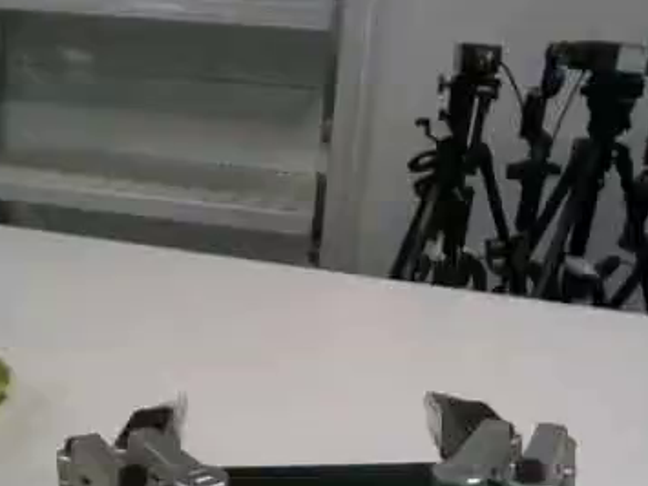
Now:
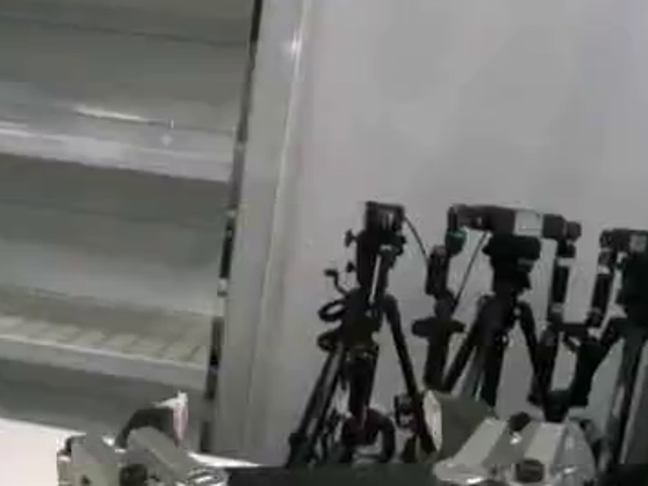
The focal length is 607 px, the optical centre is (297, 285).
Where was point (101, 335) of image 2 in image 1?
[206, 191]
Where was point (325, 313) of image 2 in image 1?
[417, 164]
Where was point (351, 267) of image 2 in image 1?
[443, 115]
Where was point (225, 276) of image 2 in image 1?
[327, 124]
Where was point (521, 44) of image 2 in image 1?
out of view
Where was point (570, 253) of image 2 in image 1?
out of view
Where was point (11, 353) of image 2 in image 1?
[129, 209]
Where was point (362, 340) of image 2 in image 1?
[455, 186]
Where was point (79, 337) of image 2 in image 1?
[186, 193]
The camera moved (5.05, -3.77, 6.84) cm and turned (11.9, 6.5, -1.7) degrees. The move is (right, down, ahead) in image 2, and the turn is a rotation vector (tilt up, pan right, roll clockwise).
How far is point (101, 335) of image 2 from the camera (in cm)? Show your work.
Same point in image 1: (206, 191)
Lens distortion: small
Corrected for the turn = (206, 191) rotated by (-11.9, -6.5, 1.7) degrees = (136, 314)
Parallax in x = 136 - 101 = 35 px
Pixels from centre = 136 - 297 = -161 px
Depth = (focal length * move right - pixels from centre * move ahead) / parallax = (607 * 5.05 - (-161) * 6.84) / 35 = (3065.35 - (-1101.24)) / 35 = 4166.59 / 35 = 119.0 cm
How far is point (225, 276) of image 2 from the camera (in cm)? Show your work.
Same point in image 1: (327, 124)
Lens distortion: small
Corrected for the turn = (327, 124) rotated by (-11.9, -6.5, 1.7) degrees = (261, 254)
Parallax in x = 261 - 225 = 36 px
Pixels from centre = 261 - 297 = -36 px
Depth = (focal length * move right - pixels from centre * move ahead) / parallax = (607 * 5.05 - (-36) * 6.84) / 36 = (3065.35 - (-246.24)) / 36 = 3311.59 / 36 = 92.0 cm
